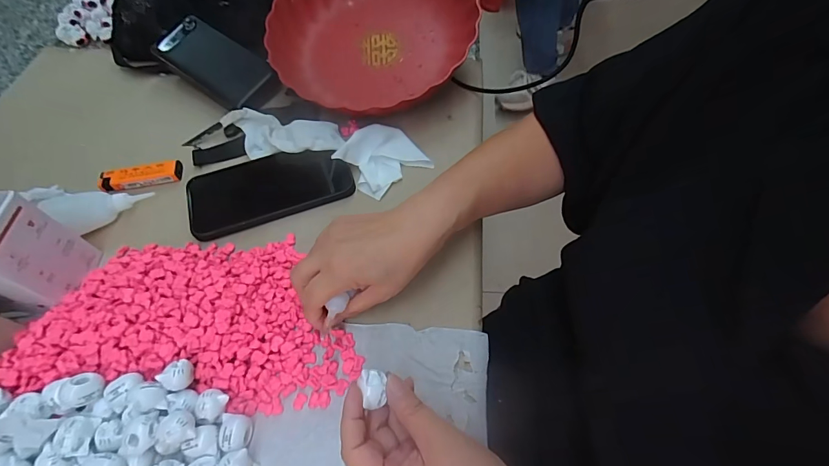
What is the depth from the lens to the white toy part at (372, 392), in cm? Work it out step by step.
Opposite edges: (372, 369), (372, 410)
Real size across the line of sight ≈ 2.8 cm
Size in pixels = 410 − 369 = 41 px
Focal length ≈ 400 px
Depth = focal length × real size ÷ size in pixels = 400 × 2.8 ÷ 41 = 27.3 cm
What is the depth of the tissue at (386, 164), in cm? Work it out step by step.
Opposite edges: (333, 155), (433, 166)
Real size across the line of sight ≈ 10.4 cm
Size in pixels = √((433 − 333)² + (166 − 155)²) = 101 px
Depth = focal length × real size ÷ size in pixels = 400 × 10.4 ÷ 101 = 41.2 cm
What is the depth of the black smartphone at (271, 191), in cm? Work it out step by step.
Opposite edges: (188, 214), (348, 164)
Real size across the line of sight ≈ 17.1 cm
Size in pixels = √((348 − 188)² + (214 − 164)²) = 168 px
Depth = focal length × real size ÷ size in pixels = 400 × 17.1 ÷ 168 = 40.7 cm
